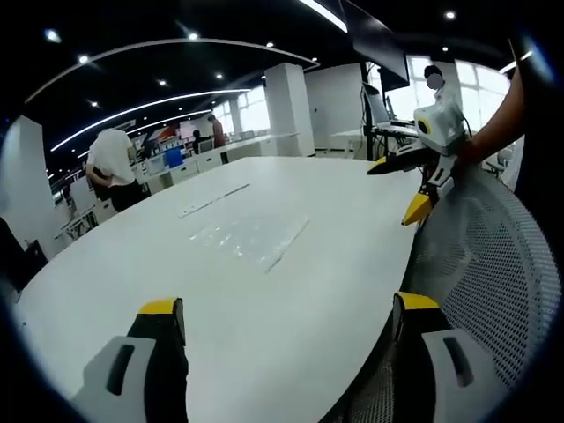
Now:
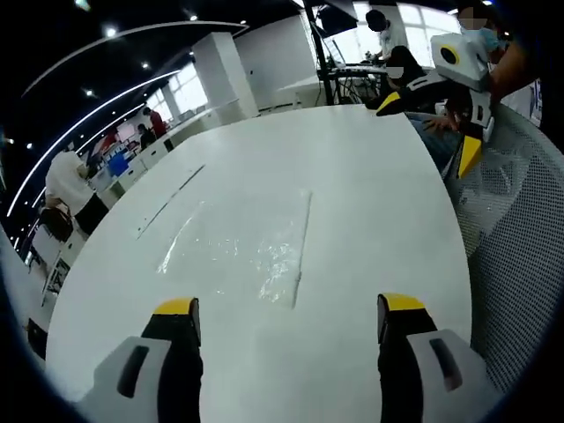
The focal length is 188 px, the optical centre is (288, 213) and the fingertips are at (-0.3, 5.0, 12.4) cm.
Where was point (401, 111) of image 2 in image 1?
[388, 172]
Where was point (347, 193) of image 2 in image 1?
[332, 227]
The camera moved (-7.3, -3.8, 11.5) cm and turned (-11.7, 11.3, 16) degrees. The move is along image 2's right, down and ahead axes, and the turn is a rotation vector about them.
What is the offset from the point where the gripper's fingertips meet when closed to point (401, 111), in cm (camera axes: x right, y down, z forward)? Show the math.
Match in image 1: (388, 172)
Lens distortion: too large to triangulate
Depth: about 20.3 cm
Right of the camera: about 16.2 cm
Down from the camera: about -14.6 cm
Offset = (right, down, depth) - fingertips = (16.2, -14.6, 20.3) - (-0.3, 5.0, 12.4) = (16.5, -19.6, 7.9) cm
Between the fingers? no
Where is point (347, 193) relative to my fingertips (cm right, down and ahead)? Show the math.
Match in image 1: (332, 227)
Lens distortion: small
Corrected for the turn = (332, 227) rotated by (11.7, -11.3, -16) degrees = (292, 182)
Disparity in x = 292 - 347 = -55 px
Pixels from centre = 292 - 288 = 4 px
Depth = (focal length * move right - pixels from centre * move ahead) / disparity = (188 * (-7.3) - 4 * 11.5) / (-55) = (-1372.4 - 46) / (-55) = -1418.4 / (-55) = 25.8 cm
Right of the camera: about 8.5 cm
Down from the camera: about -2.9 cm
Offset = (right, down, depth) - fingertips = (8.5, -2.9, 25.8) - (-0.3, 5.0, 12.4) = (8.8, -7.9, 13.4) cm
Between the fingers? no
